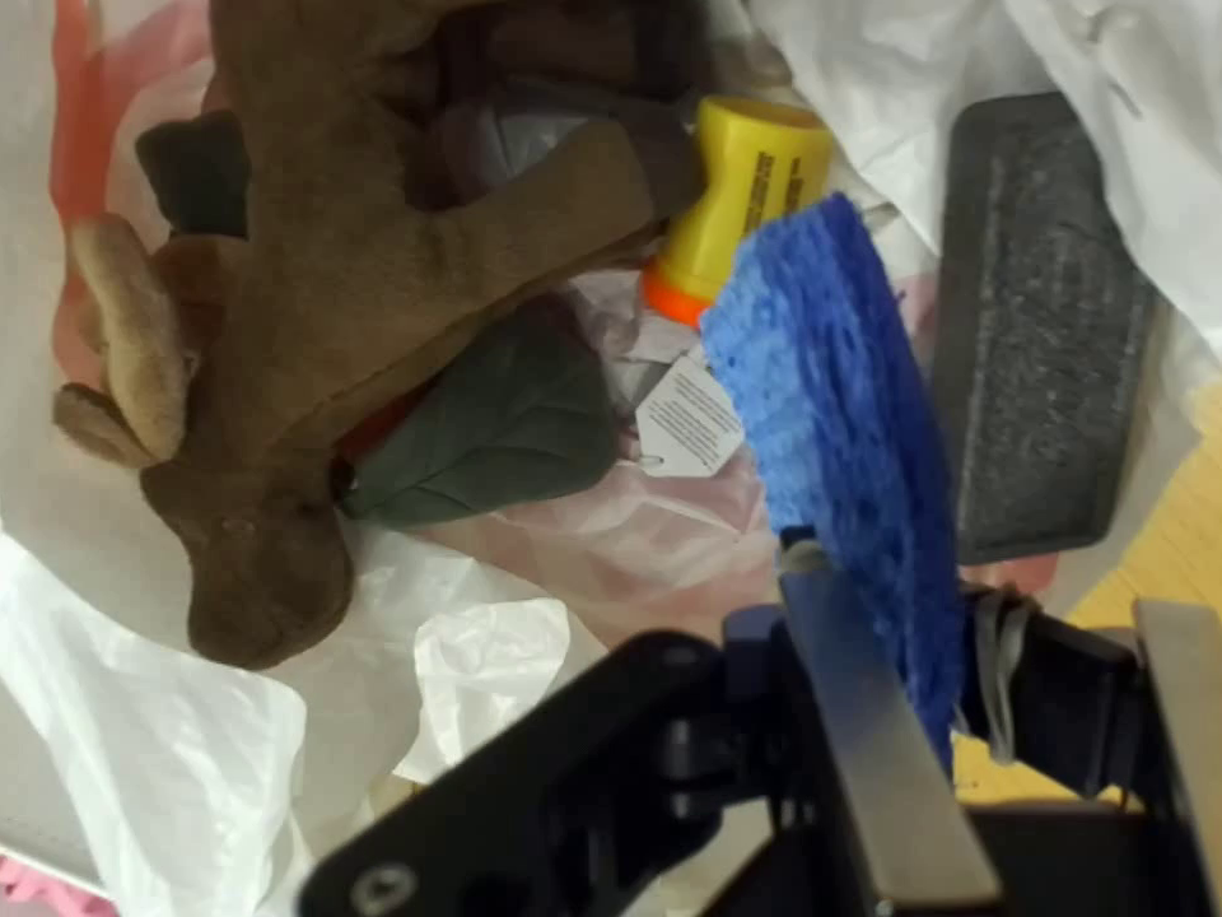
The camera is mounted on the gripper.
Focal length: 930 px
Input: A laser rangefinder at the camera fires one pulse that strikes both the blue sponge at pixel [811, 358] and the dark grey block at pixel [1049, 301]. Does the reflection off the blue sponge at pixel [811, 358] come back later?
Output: No.
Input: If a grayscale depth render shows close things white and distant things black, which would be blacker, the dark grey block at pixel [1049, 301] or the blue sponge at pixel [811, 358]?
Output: The dark grey block.
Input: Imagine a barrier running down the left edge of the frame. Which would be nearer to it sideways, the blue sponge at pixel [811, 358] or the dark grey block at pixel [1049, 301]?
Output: The blue sponge.
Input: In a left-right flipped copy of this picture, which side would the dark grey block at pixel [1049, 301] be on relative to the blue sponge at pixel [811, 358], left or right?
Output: Left.
